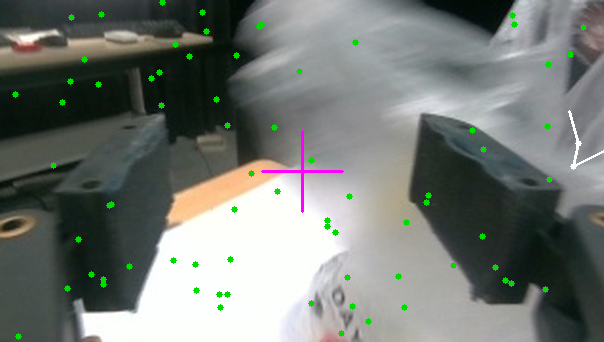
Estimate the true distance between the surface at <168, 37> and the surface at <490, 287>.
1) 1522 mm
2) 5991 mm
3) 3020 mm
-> 1
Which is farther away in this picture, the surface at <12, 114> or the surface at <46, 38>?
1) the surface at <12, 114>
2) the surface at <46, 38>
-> 1
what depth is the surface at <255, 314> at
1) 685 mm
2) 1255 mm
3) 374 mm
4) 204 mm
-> 3
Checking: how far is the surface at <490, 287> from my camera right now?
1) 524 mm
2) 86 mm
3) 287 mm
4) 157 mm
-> 2
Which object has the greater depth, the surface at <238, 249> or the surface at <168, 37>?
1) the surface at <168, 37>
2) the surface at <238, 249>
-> 1
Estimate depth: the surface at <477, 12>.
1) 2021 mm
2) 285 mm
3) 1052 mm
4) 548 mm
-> 3
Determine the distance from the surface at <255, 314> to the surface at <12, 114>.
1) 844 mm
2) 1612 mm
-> 2
